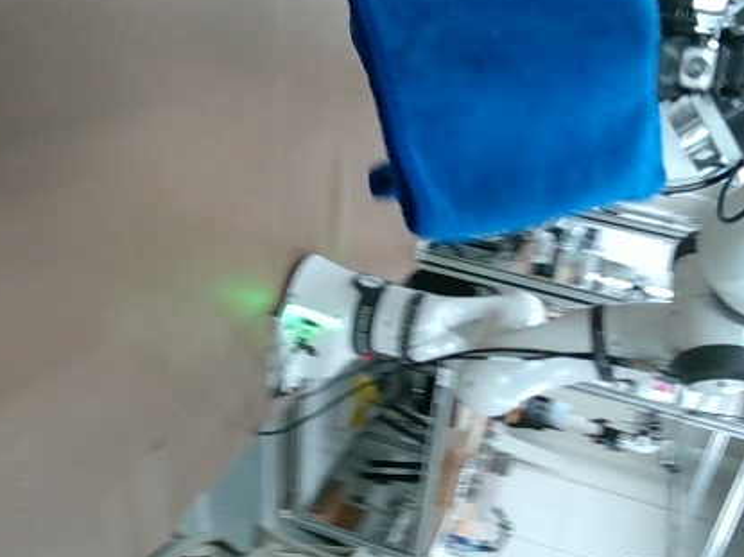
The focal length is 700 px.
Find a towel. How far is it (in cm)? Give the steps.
Pixel: (504, 52)
Opposite edges: (367, 73), (659, 58)
Size in pixels = sqrt((659 - 367)**2 + (73 - 58)**2) = 292 px
Actual size ~ 10.0 cm
Depth = focal length * actual size / size in pixels = 700 * 10.0 / 292 = 24.0 cm
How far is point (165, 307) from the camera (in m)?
0.784
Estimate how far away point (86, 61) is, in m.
0.585
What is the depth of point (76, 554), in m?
0.739
